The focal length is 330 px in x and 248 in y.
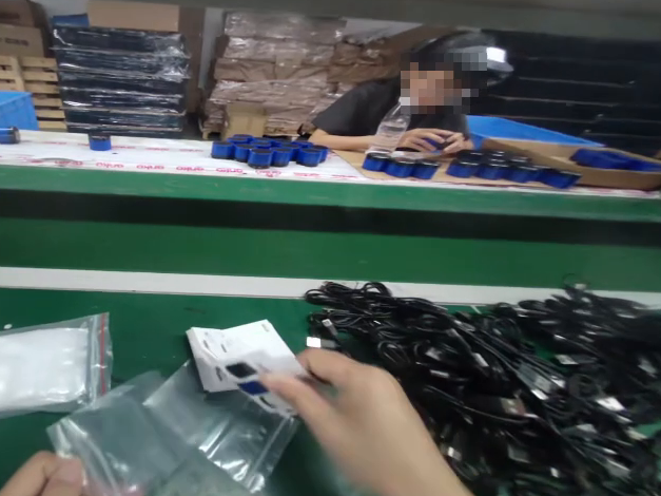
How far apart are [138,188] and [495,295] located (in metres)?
0.619

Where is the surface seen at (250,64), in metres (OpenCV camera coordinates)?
(-0.645, -2.232, 2.778)

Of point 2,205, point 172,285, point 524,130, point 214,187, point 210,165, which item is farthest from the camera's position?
point 524,130

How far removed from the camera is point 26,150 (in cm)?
59.2

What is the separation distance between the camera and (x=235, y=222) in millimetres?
640

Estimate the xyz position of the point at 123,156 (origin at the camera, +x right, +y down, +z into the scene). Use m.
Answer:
(-0.496, -0.301, 0.694)

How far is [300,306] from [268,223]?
29.0cm

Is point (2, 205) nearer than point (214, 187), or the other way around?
point (2, 205)

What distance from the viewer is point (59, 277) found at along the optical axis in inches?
12.40

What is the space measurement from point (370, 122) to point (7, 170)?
110.7cm

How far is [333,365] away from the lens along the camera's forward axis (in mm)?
238

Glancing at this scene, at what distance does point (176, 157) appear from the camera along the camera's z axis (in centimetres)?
76.0

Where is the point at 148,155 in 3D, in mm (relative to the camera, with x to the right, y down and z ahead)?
(-445, -311, 733)

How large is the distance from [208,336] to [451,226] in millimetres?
674

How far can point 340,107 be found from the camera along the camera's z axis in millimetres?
1100

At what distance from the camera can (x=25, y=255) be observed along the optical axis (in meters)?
0.474

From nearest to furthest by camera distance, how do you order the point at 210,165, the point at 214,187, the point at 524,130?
the point at 214,187 → the point at 210,165 → the point at 524,130

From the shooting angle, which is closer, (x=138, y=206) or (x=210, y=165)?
(x=138, y=206)

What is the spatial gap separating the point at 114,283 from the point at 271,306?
0.634ft

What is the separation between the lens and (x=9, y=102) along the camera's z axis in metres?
0.889

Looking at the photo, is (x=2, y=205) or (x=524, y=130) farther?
(x=524, y=130)

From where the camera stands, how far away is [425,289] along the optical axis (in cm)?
54.6

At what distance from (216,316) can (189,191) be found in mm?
375
